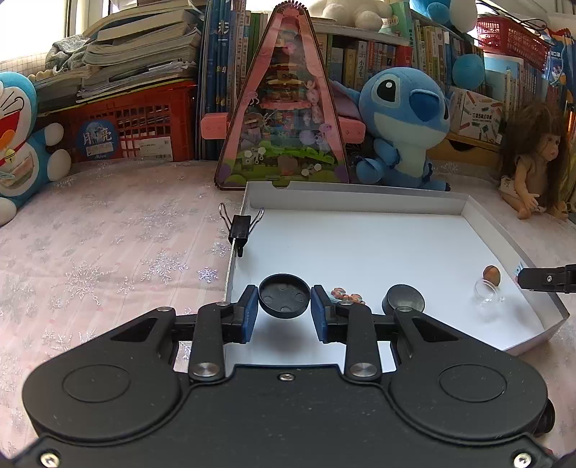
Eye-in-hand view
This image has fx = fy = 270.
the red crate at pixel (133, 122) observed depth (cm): 37
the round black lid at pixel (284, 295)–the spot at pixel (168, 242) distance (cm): 14
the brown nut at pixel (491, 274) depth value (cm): 21
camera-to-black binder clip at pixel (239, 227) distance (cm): 22
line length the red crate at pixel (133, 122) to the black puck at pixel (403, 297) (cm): 46
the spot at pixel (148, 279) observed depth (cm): 21
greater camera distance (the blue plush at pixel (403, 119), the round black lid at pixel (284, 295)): blue plush
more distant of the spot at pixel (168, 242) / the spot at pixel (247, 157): spot at pixel (247, 157)
